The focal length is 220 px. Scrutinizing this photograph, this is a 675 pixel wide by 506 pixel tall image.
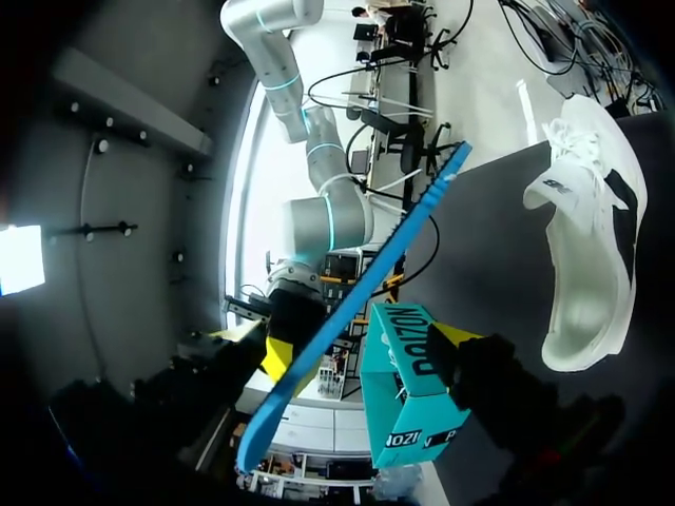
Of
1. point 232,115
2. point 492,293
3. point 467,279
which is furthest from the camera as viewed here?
point 232,115

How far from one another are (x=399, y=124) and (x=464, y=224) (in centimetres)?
182.8

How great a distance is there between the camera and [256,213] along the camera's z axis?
10.460 feet

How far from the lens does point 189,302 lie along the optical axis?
115.73 inches

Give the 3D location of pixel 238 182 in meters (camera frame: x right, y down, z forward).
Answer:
(-1.525, -0.958, 2.926)

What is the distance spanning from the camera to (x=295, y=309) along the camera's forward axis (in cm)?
22.1

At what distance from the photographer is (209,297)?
313.9cm

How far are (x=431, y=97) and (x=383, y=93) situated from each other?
0.916 metres

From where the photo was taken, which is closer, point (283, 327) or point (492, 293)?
point (283, 327)

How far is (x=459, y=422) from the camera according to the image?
0.939 ft

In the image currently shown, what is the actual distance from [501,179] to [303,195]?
301.1 centimetres

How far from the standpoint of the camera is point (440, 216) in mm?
606

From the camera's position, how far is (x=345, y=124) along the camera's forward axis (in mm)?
2975

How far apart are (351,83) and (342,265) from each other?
2841mm

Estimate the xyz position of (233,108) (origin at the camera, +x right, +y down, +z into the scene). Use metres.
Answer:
(-1.742, -2.240, 2.726)

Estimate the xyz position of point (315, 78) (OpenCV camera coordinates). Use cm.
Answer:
(-43.7, -278.0, 285.4)

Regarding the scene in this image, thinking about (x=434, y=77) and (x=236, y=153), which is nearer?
(x=434, y=77)

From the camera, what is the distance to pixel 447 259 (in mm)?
535

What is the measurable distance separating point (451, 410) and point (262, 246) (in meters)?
3.307

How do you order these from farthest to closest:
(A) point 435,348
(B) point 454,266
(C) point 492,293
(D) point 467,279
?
1. (B) point 454,266
2. (D) point 467,279
3. (C) point 492,293
4. (A) point 435,348

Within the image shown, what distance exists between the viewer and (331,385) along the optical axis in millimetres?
3136

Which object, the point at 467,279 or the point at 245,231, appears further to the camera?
the point at 245,231

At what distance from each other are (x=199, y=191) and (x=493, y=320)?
373.1cm
